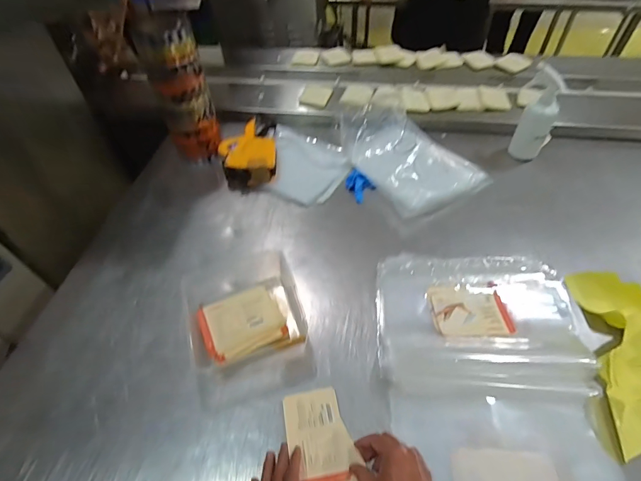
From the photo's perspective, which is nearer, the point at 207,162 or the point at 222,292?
the point at 222,292

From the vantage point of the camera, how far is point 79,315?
0.661m

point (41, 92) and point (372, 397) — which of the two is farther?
point (41, 92)

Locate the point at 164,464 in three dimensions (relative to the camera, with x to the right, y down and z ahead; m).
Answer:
(-0.229, 0.329, 0.535)

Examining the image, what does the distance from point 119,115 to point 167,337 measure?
0.985 metres

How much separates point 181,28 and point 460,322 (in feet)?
2.616

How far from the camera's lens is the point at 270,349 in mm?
636

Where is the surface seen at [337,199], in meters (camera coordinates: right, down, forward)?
(0.041, -0.098, 0.865)

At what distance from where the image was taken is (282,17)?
4.199 feet

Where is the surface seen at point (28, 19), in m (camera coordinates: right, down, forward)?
(-0.725, -0.549, 0.903)

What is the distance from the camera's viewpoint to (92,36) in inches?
43.84

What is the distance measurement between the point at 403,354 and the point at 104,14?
134.0 cm

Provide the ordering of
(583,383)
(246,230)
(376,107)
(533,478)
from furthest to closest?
(376,107), (246,230), (583,383), (533,478)

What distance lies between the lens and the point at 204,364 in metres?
0.604

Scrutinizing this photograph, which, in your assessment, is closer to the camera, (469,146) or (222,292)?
(222,292)

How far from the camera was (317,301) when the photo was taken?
699 mm

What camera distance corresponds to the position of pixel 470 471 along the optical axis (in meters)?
0.511

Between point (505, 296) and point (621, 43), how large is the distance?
5.490 feet

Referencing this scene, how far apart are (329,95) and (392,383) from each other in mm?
850

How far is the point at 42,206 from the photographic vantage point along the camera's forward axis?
0.988 m

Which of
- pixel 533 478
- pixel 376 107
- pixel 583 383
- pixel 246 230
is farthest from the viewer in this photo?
pixel 376 107

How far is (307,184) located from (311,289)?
0.954 feet

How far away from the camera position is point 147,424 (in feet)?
1.868
